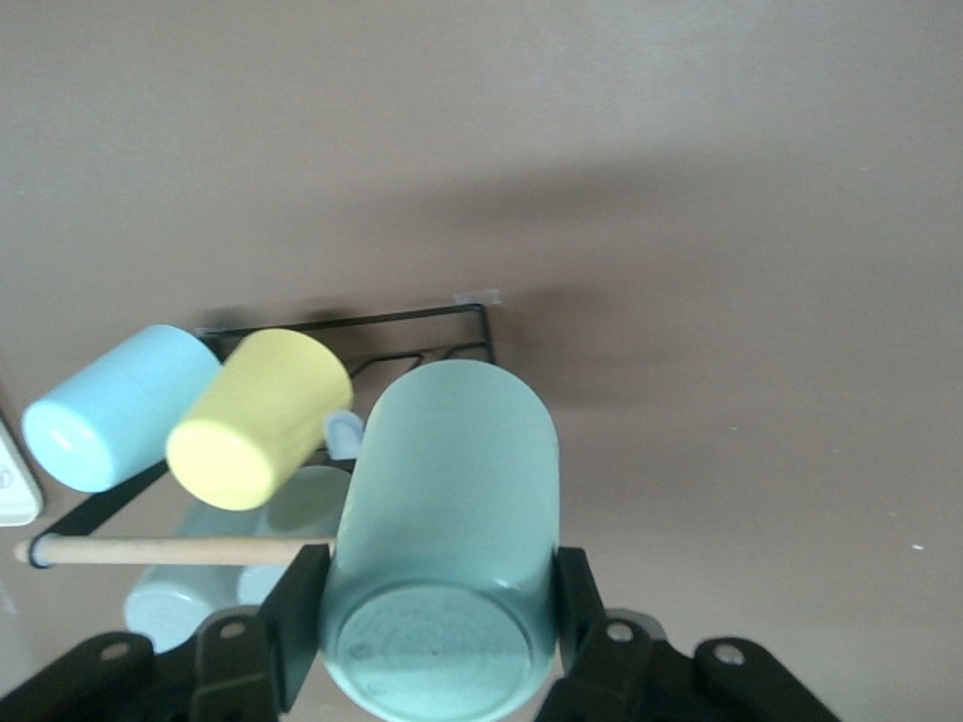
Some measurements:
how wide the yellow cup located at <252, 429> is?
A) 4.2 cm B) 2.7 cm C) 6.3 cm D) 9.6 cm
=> C) 6.3 cm
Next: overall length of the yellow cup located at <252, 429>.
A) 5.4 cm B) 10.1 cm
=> B) 10.1 cm
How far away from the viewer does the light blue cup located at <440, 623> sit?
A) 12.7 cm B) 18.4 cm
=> A) 12.7 cm
